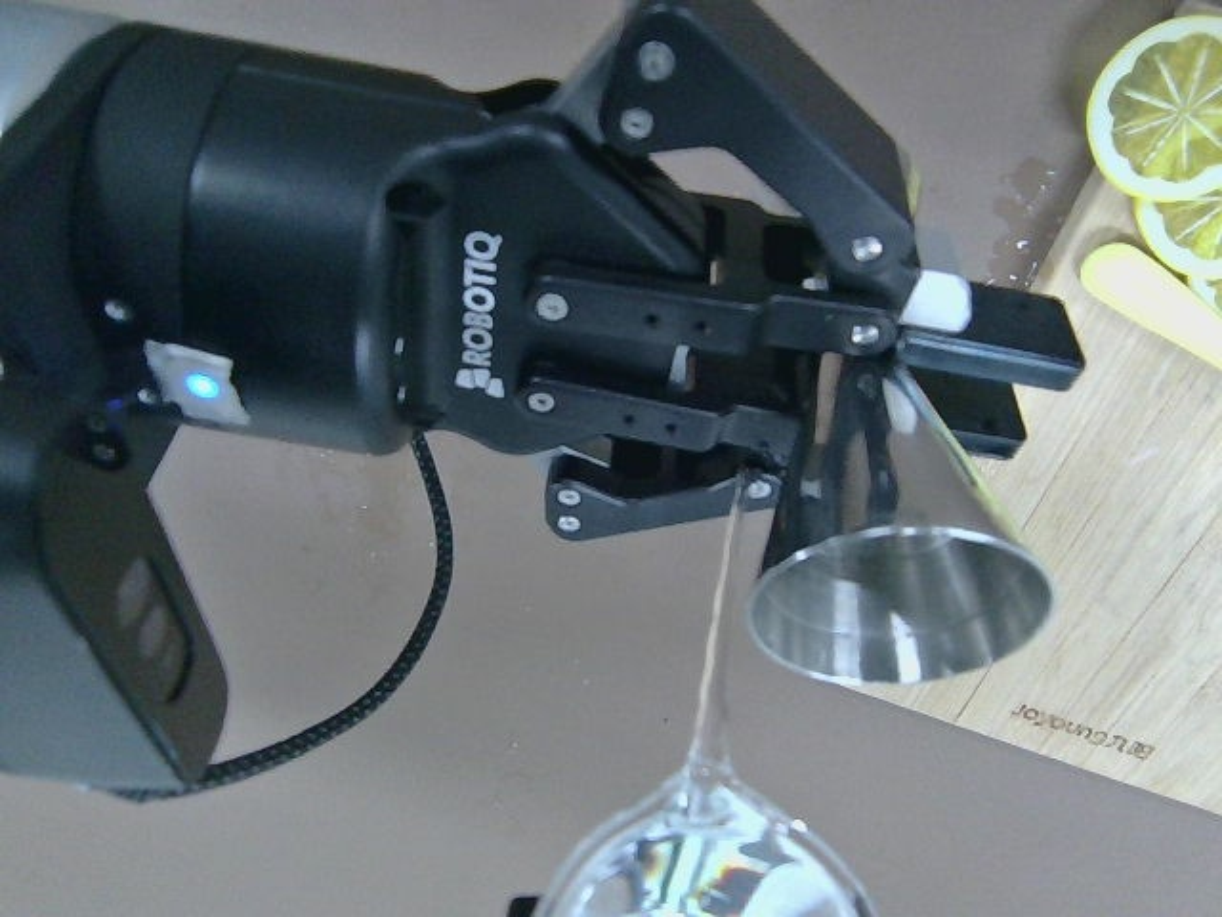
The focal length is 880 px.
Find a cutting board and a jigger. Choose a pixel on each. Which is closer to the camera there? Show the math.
Cutting board: at (1114, 482), depth ≈ 37.5 cm
Jigger: at (898, 577), depth ≈ 16.1 cm
Compare the depths: 16.1 < 37.5
Closer to the camera: jigger
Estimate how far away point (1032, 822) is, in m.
0.499
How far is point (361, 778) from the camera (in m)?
0.615
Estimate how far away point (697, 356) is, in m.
0.185
